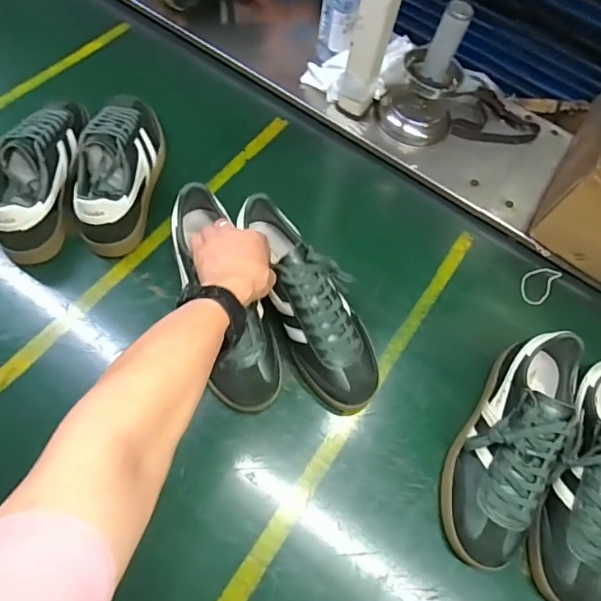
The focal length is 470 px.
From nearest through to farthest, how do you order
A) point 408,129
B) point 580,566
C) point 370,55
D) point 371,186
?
point 580,566 → point 370,55 → point 408,129 → point 371,186

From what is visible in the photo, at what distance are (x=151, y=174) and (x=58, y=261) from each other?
0.173m

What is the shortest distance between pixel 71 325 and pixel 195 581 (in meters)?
0.325

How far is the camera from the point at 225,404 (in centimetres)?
54.7

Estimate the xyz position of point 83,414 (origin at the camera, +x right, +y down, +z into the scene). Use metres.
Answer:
(-0.128, 0.067, 0.279)

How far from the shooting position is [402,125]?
0.774m

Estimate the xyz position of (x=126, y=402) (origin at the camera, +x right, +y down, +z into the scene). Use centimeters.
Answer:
(-10.7, 6.3, 29.0)

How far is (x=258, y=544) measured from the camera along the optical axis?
0.496 m

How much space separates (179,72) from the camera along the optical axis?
2.858ft

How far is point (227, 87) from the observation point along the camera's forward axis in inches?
34.89

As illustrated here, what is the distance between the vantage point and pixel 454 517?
50.7 cm

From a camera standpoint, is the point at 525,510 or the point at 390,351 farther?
the point at 390,351

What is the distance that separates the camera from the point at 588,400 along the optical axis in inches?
21.01

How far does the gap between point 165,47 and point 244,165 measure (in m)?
0.338

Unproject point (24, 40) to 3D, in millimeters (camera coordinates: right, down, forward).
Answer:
(-654, -615, 1120)

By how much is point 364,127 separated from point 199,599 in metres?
0.676

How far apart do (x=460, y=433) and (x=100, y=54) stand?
835mm

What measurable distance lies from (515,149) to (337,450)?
56.7 centimetres

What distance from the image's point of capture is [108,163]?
61.3cm

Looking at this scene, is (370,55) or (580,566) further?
(370,55)

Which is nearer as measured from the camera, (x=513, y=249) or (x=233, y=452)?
(x=233, y=452)

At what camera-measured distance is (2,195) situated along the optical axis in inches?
23.43

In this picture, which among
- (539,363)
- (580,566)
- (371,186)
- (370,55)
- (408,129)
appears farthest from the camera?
(371,186)
